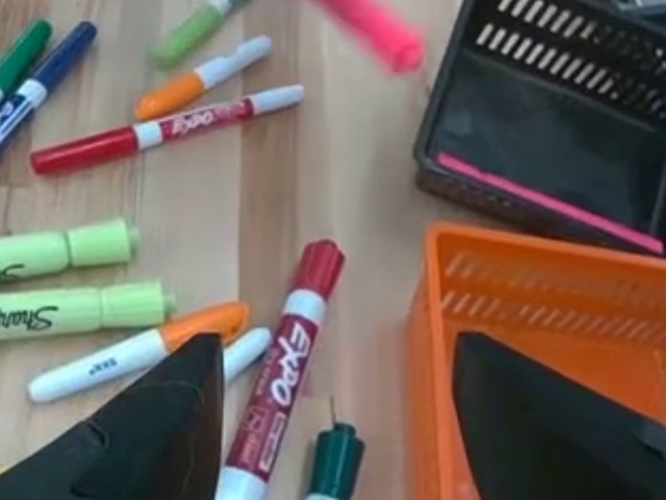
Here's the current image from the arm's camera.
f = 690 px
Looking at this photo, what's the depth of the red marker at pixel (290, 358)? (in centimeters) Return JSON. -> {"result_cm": 26.3}
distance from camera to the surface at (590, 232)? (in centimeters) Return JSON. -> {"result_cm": 32.8}
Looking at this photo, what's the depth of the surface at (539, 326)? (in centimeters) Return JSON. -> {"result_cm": 31.4}
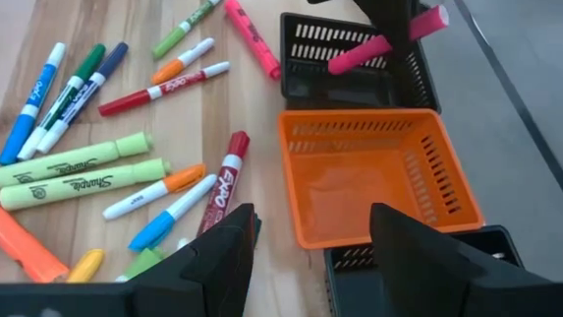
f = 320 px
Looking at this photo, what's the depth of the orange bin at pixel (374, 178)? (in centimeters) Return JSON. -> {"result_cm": 31.2}
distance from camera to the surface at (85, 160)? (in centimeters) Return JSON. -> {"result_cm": 25.8}
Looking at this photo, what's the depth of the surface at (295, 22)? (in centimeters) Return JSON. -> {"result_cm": 32.6}
